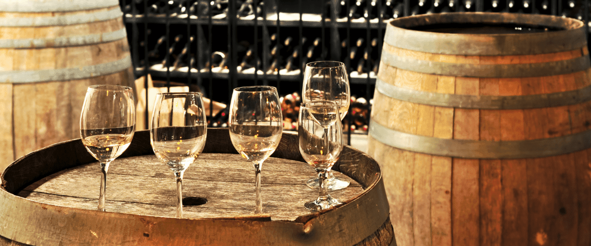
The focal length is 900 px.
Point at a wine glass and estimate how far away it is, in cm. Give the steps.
Position in the image: (327, 90)
Edges: (326, 61), (331, 189)
Span in the image = sqrt((331 - 326)^2 + (189 - 61)^2) = 128 px
Real span ≈ 20.0 cm
Distance from the camera = focal length * real span / span in the image = 900 * 20.0 / 128 = 140.6 cm
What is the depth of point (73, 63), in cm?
207.5
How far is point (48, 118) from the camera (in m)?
2.05
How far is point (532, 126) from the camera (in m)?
1.55
